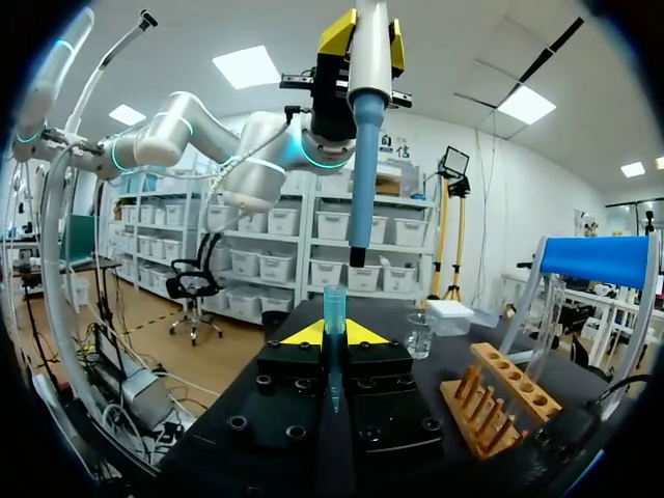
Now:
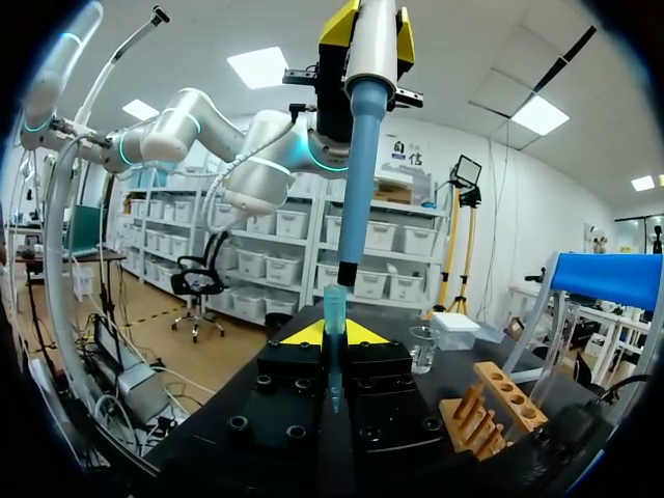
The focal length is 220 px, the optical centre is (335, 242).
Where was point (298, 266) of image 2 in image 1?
[291, 262]
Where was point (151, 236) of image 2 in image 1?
[144, 241]
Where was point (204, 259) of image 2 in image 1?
[198, 261]
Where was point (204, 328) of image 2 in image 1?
[202, 330]
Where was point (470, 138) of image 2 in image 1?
[457, 129]
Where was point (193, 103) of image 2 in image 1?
[185, 106]
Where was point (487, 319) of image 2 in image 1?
[481, 306]
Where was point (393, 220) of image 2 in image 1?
[383, 213]
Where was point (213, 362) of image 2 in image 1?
[213, 364]
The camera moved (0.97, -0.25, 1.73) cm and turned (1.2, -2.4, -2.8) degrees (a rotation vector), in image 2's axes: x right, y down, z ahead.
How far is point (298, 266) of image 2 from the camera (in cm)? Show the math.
Same point in image 1: (291, 262)
Lens distortion: small
Without the rotation = (291, 262) rotated by (-1.2, 2.4, 2.8) degrees = (299, 265)
Shift in x = 299 - 298 = 1 px, too small to triangulate
Depth by eye ≈ 195.8 cm
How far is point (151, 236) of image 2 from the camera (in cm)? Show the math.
Same point in image 1: (144, 241)
Lens distortion: too large to triangulate
Depth by eye ≈ 219.4 cm
